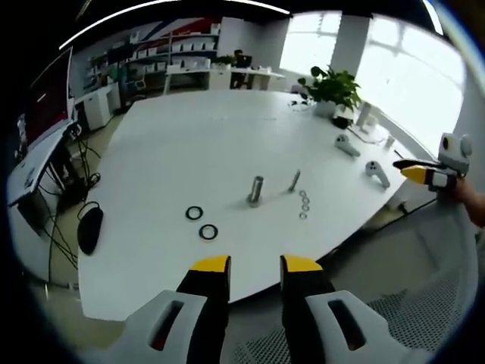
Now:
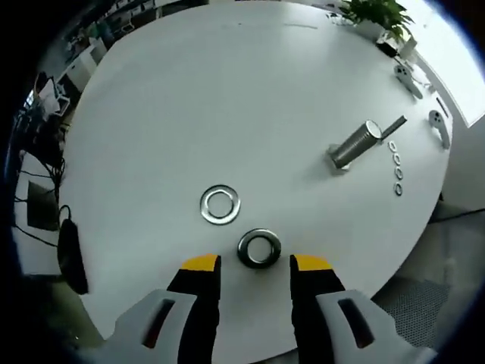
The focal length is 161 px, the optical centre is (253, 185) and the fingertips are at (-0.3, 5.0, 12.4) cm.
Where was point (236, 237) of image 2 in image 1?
[202, 232]
